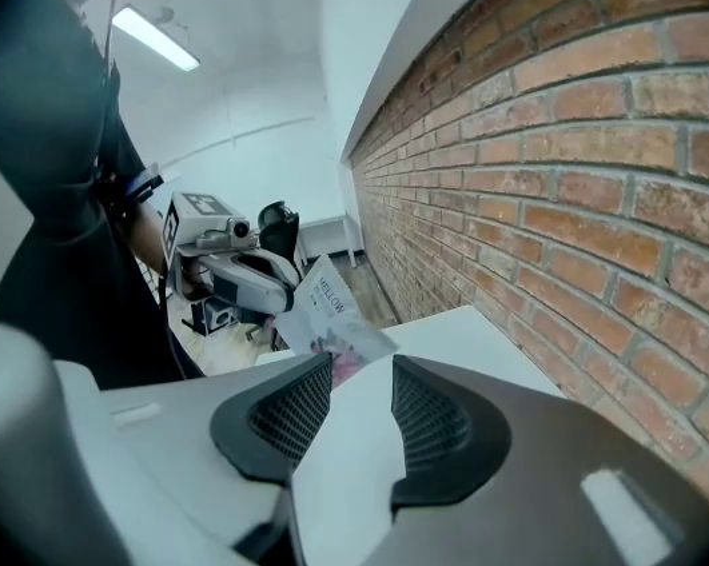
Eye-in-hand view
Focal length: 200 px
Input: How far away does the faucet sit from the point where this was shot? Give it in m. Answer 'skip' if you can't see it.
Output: skip
Input: Nearer to camera: point [394, 162], or point [234, 172]?
Output: Point [394, 162] sits closer.
